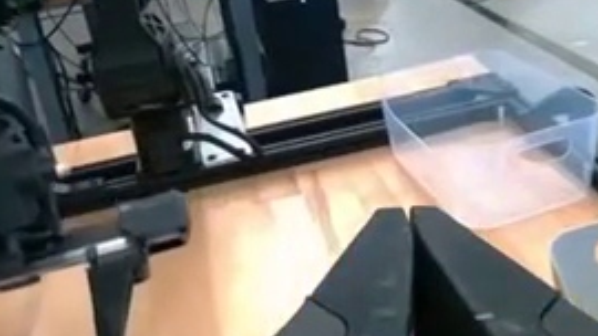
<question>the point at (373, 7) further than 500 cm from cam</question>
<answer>no</answer>
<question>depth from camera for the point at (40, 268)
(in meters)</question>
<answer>about 0.360 m</answer>
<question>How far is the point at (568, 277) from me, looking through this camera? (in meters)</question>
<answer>about 0.434 m</answer>
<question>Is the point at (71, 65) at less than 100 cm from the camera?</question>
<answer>no</answer>
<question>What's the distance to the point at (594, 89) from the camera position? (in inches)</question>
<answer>about 108.7 in</answer>
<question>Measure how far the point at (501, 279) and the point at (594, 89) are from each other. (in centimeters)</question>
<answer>about 293.1 cm</answer>
